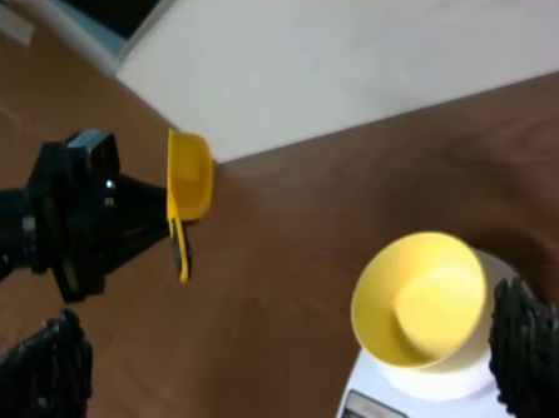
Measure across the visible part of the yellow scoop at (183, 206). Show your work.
Physical size ≈ 2.8 cm
Opposite edges: (167, 206), (209, 207)
Size in the image = sqrt((209 - 167)^2 + (207 - 206)^2) = 42 px
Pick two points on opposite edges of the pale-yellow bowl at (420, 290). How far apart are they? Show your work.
Physical size ≈ 11.7 cm
Opposite edges: (387, 364), (451, 237)
Size in the image = sqrt((451 - 387)^2 + (364 - 237)^2) = 142 px
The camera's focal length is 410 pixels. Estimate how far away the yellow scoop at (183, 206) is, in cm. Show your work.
Distance = focal length * physical size / size in the image = 410 * 2.8 / 42 = 27.3 cm
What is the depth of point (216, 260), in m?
0.802
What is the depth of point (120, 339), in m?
0.900
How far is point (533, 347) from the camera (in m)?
0.073
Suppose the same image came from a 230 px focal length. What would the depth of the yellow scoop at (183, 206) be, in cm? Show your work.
Distance = focal length * physical size / size in the image = 230 * 2.8 / 42 = 15.3 cm
